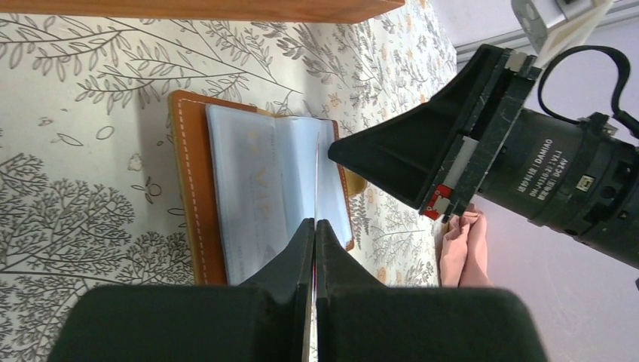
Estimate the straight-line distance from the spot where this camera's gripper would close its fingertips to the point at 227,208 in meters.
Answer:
0.040

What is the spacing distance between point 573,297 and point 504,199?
506 mm

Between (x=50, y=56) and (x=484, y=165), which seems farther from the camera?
(x=484, y=165)

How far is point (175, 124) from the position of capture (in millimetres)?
123

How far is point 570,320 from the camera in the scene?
20.80 inches

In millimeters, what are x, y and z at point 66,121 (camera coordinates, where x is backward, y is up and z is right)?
(-116, 23, -92)

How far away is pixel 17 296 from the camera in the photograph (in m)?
0.103

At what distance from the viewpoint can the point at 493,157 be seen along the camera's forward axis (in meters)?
0.164

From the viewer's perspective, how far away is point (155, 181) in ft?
0.463

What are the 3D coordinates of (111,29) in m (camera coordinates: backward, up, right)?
(-0.129, 0.063, -0.085)

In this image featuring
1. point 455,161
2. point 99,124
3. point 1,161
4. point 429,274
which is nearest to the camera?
point 1,161

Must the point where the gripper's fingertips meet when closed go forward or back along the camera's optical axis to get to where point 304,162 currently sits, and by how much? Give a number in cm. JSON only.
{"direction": "forward", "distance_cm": 5.2}

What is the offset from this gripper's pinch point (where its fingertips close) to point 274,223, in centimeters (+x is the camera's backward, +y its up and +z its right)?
(-2.5, -0.2, -2.3)

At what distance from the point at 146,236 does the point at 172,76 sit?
2.90 inches

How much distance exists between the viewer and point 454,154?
175 mm

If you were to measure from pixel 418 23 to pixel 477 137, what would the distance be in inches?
13.94

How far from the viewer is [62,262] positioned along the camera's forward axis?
112 mm

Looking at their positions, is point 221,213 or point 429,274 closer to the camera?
point 221,213

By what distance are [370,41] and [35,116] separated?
290 mm

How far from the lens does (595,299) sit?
20.31 inches

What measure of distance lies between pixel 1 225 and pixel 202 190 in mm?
61

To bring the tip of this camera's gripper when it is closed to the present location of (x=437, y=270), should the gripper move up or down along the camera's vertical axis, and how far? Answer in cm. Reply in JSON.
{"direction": "down", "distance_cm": 10.5}

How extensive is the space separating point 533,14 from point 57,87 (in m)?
0.235

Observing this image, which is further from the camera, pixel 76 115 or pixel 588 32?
pixel 588 32

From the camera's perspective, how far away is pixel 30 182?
0.106m

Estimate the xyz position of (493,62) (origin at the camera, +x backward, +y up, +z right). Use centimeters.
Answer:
(-17.3, 6.5, 9.3)

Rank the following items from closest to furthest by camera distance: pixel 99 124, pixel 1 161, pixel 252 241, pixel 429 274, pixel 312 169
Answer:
pixel 1 161 → pixel 99 124 → pixel 252 241 → pixel 312 169 → pixel 429 274
